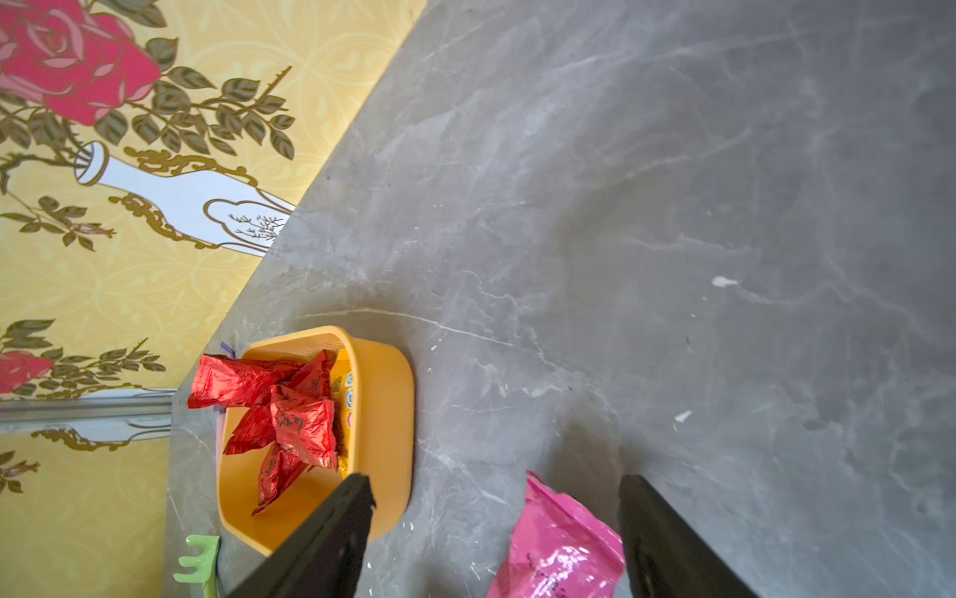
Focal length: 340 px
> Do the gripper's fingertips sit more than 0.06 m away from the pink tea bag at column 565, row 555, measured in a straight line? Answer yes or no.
yes
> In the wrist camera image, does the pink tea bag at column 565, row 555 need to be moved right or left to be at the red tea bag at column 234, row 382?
left
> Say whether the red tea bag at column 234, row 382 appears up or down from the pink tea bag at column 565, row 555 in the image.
up
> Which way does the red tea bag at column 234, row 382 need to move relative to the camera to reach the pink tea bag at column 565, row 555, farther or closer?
closer
